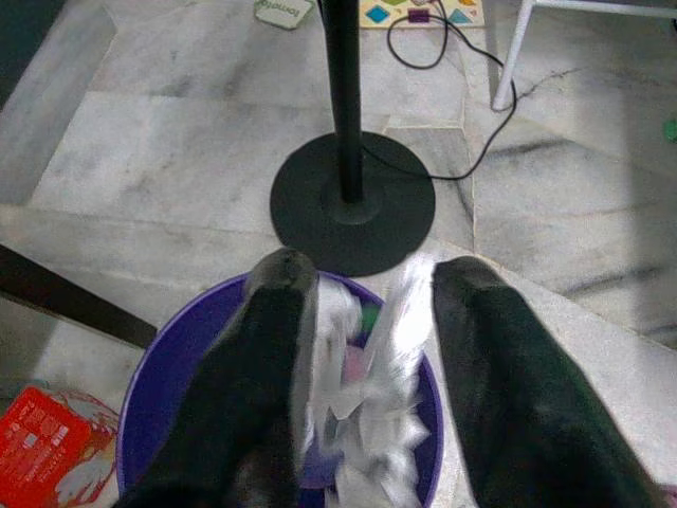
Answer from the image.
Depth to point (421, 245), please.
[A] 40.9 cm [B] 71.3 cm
B
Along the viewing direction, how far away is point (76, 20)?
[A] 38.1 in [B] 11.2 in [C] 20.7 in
A
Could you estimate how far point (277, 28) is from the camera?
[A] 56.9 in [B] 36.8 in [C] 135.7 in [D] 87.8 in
B
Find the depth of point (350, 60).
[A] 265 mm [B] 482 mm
B
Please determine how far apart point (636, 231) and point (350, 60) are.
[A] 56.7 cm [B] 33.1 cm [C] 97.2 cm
A
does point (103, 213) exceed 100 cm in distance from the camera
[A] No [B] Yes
A
